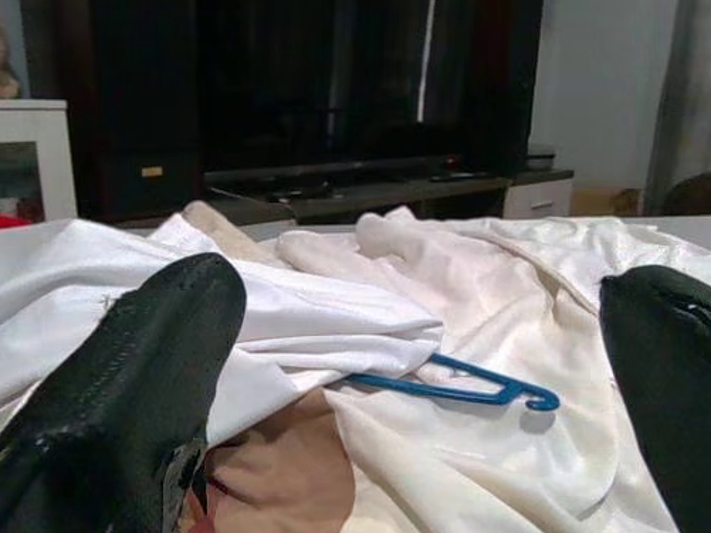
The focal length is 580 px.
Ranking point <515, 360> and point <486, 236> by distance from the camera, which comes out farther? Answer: point <486, 236>
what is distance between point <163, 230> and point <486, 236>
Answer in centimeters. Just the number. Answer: 35.4
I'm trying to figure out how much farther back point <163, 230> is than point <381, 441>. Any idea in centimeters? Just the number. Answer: 14.1
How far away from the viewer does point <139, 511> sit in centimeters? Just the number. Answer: 6.9
